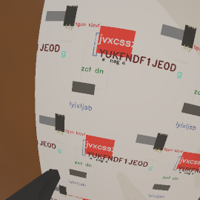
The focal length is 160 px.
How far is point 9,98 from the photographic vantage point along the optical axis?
0.159 m

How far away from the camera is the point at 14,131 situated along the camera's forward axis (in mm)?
171

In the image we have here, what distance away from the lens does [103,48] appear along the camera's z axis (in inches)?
5.04

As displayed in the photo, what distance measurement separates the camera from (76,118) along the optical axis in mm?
150

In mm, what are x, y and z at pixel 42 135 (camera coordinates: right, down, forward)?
(-63, 37, 164)

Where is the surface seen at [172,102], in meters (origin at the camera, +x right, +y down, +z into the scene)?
(0.062, 0.001, 0.129)

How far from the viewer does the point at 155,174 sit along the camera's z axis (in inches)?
6.04

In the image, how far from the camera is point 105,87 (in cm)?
13.7

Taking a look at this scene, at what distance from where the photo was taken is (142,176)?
0.157 meters

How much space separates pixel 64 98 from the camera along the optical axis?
14.7cm

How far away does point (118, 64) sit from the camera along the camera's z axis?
129mm

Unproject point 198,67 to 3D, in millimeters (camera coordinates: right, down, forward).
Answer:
(81, -30, 116)
